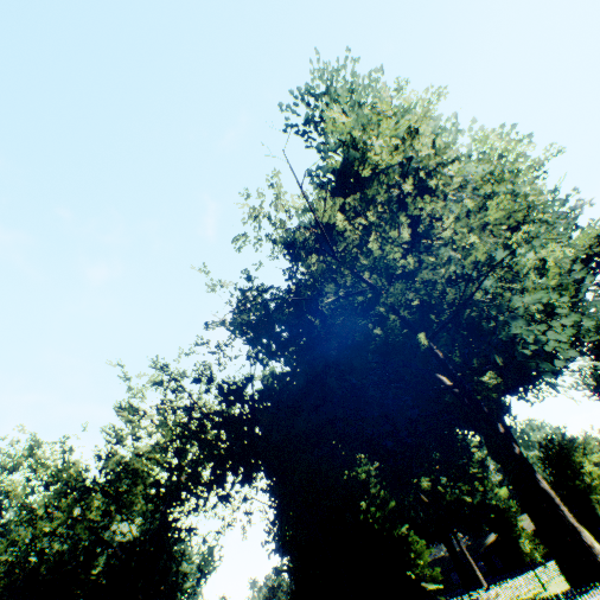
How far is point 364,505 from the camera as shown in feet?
167

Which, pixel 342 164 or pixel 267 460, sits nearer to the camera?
pixel 267 460

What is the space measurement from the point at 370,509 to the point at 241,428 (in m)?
38.3

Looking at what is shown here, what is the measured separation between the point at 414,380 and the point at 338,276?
7.64 meters

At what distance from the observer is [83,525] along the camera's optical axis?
81.4ft

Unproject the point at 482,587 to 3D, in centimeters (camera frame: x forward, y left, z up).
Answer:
(4537, -2253, -3566)

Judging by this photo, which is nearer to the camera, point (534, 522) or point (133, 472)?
point (534, 522)

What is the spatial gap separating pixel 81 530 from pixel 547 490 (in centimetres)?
2790

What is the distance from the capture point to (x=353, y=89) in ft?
89.3

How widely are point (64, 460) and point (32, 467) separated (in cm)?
442

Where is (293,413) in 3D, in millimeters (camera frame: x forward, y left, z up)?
(19572, 347, -5978)

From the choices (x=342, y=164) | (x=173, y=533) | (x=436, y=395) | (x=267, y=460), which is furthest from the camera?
(x=173, y=533)

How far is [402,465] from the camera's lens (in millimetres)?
36333

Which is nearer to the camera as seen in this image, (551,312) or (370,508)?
(551,312)

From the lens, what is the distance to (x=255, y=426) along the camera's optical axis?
20739 mm

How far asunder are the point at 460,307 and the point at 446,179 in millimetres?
4898

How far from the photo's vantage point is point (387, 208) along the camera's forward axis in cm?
1457

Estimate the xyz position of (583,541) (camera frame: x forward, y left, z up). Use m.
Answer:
(11.84, -9.04, -7.71)

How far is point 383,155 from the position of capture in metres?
17.0

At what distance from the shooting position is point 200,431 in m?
20.5

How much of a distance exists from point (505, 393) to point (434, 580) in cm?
3129

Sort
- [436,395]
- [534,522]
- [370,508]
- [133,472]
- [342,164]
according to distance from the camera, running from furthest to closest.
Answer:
[370,508] > [133,472] > [534,522] > [342,164] > [436,395]

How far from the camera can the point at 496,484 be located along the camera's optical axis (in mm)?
63070
